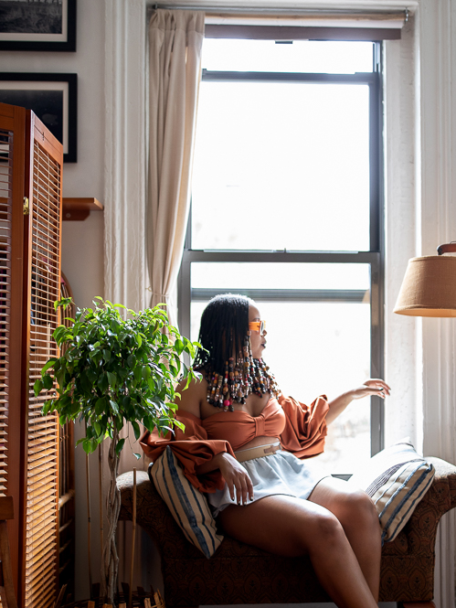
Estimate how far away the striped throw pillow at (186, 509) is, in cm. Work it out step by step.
Endpoints: (158, 458), (216, 549)
Physical size ≈ 38.3 cm
Size in the image = √((216 - 158)² + (549 - 458)²) = 108 px
Focal length ≈ 660 px
Depth = focal length · physical size / size in the image = 660 · 38.3 / 108 = 234.1 cm
